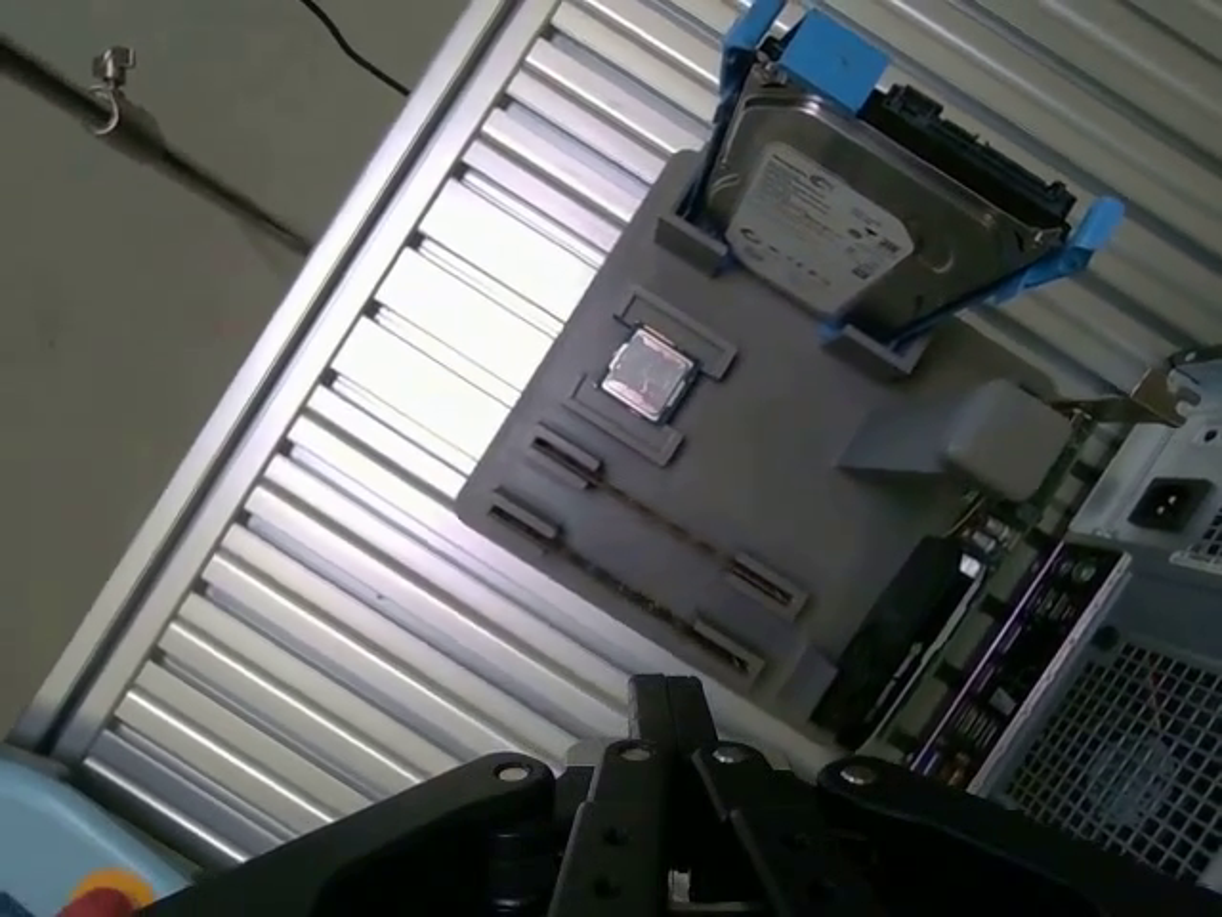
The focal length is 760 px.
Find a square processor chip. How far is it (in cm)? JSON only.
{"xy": [646, 377], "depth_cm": 34.2}
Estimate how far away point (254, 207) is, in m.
1.132
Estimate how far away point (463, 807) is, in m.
0.096
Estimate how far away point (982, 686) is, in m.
0.343
